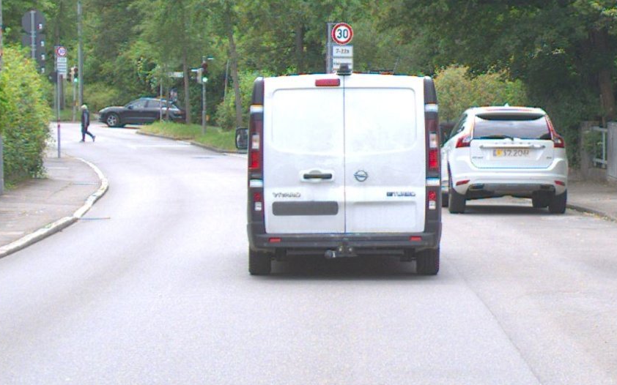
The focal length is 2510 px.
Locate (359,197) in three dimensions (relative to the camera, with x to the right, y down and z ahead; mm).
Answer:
(467, 43, 22974)

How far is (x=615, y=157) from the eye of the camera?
5159cm

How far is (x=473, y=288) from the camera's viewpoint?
2247 cm

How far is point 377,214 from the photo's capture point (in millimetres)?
22983

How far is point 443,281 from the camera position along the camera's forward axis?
2351cm

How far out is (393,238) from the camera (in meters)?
22.9

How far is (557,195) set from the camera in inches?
1545

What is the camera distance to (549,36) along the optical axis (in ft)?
168

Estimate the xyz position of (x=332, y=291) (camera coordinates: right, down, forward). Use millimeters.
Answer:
(209, 860, 21917)

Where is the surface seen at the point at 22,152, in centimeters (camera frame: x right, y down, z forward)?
(-542, -75, 4763)

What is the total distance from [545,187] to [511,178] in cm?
60

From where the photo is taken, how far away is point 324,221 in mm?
23141

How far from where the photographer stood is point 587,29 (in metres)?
50.3
